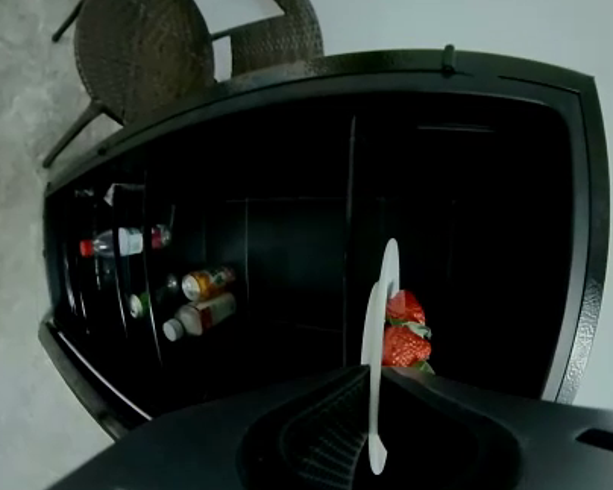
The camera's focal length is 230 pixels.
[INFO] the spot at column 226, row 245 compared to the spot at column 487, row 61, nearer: The spot at column 487, row 61
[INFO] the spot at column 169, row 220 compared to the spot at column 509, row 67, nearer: The spot at column 509, row 67
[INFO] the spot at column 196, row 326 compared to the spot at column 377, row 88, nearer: The spot at column 377, row 88
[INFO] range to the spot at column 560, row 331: 8.0 centimetres
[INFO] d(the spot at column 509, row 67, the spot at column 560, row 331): 17.6 centimetres
